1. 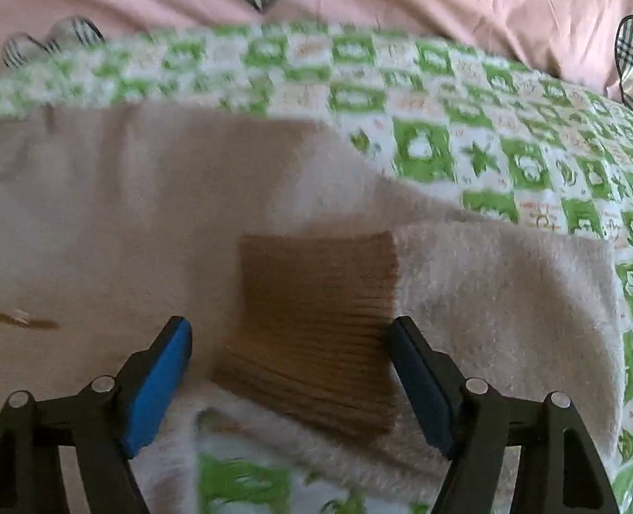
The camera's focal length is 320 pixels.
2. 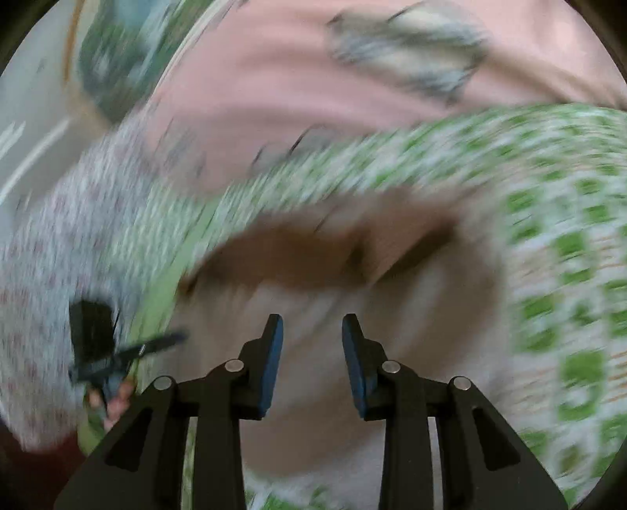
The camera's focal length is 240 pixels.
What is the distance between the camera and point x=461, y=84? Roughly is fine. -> About 21 centimeters from the camera.
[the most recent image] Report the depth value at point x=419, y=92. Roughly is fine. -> Approximately 26 centimeters.
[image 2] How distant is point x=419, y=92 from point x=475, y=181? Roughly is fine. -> About 17 centimeters.
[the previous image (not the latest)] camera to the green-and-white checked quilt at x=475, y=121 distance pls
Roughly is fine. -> Around 20 centimeters.
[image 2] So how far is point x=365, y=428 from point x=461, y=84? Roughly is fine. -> Roughly 40 centimeters.
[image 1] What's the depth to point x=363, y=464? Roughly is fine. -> Depth: 10 centimeters.
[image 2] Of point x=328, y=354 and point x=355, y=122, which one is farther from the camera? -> Point x=355, y=122 sits farther back.
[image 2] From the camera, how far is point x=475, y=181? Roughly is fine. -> Around 19 centimeters.
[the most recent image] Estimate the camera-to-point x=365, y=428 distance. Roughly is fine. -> Estimated at 13 centimeters.
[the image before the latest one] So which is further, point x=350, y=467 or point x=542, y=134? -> My answer is point x=542, y=134.
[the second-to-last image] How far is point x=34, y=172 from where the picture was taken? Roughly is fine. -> 17 centimeters or so.
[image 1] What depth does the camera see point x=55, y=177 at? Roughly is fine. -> Its depth is about 17 centimeters.
